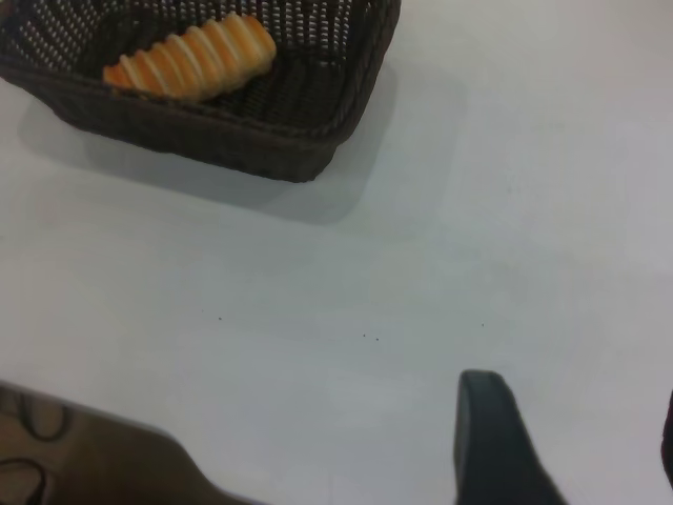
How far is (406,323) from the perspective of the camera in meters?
0.470

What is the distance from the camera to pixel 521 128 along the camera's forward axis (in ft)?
1.860

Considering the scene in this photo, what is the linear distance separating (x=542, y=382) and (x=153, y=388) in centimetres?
27.0

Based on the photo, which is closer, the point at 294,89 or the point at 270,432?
the point at 270,432

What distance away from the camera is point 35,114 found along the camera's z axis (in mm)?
576

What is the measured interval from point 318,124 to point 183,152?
0.118 m

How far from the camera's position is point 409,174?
541mm

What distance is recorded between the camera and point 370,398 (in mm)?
441

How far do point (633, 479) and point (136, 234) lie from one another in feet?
1.300

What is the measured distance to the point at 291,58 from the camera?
0.602 meters

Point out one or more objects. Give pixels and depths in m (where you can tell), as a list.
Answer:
- basket (305,126)
- bread (191,59): 0.540 m

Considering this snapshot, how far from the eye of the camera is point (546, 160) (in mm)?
549

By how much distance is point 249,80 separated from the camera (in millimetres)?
587

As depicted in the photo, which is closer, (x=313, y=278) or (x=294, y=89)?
(x=313, y=278)

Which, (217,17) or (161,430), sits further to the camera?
(217,17)

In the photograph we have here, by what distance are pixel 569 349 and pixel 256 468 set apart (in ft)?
0.767

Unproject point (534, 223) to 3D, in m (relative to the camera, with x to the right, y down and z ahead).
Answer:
(0.164, -0.028, 0.515)

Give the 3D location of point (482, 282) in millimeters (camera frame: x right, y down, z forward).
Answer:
(115, 19, 488)
